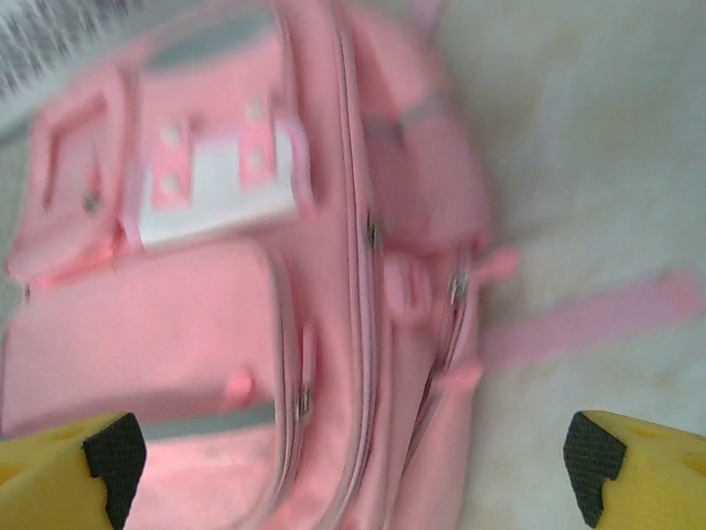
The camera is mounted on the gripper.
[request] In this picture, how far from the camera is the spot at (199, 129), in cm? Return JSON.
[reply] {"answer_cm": 27}
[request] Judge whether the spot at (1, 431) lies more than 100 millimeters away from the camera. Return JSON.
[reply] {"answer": true}
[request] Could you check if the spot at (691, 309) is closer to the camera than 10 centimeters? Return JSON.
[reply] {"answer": false}
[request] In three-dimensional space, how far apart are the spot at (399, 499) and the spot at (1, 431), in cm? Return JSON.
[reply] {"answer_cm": 25}
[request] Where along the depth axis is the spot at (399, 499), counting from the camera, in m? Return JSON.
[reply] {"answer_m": 0.22}
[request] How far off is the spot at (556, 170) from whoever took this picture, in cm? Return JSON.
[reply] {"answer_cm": 28}
